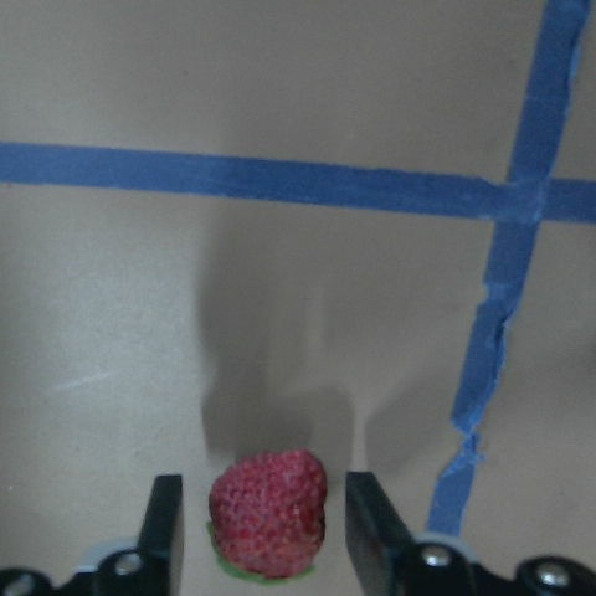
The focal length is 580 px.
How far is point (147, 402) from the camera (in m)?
0.164
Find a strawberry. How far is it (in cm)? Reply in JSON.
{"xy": [266, 499], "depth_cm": 14.6}
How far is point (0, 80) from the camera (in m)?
0.139
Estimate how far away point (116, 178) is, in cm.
14.4
